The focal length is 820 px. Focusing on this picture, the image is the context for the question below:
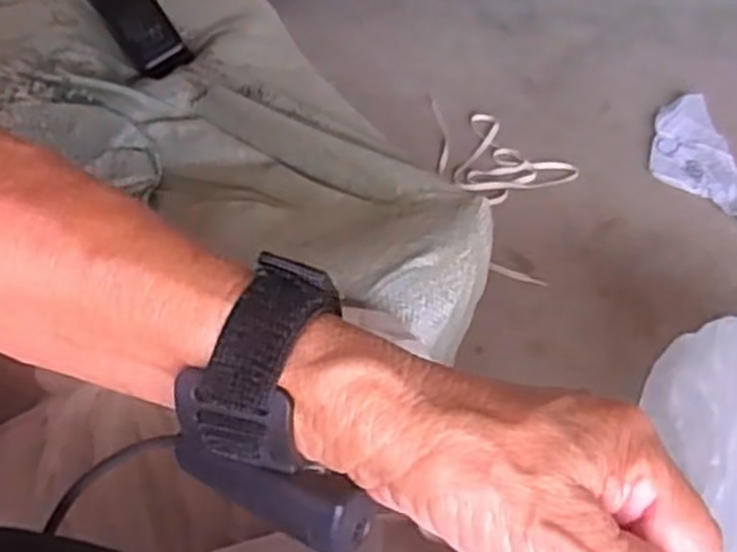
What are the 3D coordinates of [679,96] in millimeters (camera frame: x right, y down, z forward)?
(445, -256, 1136)

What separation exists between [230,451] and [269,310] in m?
0.045

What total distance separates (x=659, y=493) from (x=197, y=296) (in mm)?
144

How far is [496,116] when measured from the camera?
1.139 m

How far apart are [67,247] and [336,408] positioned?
3.51 inches

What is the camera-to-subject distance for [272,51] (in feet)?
2.941

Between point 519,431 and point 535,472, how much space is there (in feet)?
0.038

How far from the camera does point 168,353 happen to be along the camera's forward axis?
240 mm

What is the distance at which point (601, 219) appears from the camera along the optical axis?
98.5cm

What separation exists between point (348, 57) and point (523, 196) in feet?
1.336

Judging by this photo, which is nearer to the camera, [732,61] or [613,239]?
[613,239]

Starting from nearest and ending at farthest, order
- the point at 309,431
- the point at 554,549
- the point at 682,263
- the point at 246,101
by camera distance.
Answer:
the point at 554,549 → the point at 309,431 → the point at 246,101 → the point at 682,263

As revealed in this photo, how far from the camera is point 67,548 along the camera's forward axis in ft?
1.049

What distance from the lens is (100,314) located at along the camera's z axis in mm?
242

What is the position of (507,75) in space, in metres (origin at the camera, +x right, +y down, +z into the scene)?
(0.208, -0.293, 1.202)

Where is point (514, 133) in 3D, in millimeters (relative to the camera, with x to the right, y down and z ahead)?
(200, -192, 1102)

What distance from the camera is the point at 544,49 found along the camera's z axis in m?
1.241

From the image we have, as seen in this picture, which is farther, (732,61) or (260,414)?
(732,61)

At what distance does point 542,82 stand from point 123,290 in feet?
3.375

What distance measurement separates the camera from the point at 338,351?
0.224 metres

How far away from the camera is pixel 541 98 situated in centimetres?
115.2

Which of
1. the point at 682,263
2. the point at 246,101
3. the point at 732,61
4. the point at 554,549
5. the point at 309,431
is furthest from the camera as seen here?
the point at 732,61
